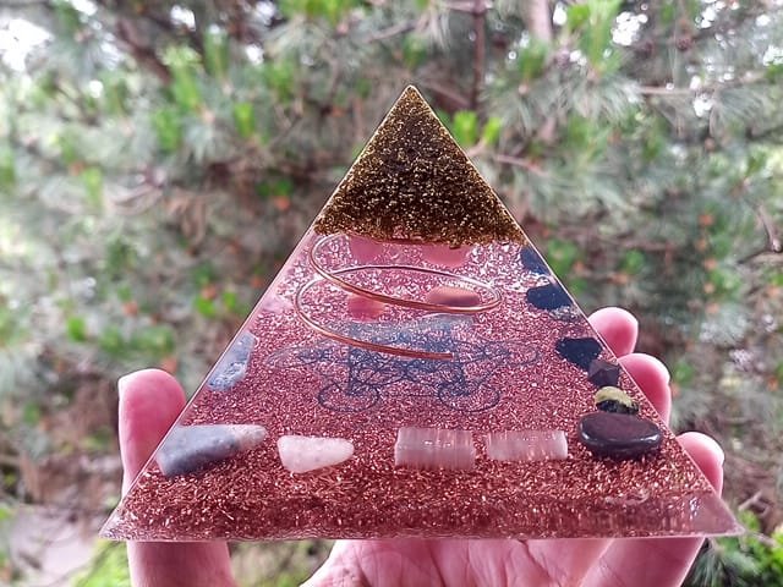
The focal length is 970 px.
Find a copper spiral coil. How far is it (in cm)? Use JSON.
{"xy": [384, 299], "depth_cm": 25.1}
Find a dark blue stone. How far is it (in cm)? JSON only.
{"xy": [619, 435], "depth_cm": 22.6}
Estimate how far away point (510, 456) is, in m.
0.225
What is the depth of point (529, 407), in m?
0.234
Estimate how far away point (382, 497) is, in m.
0.220
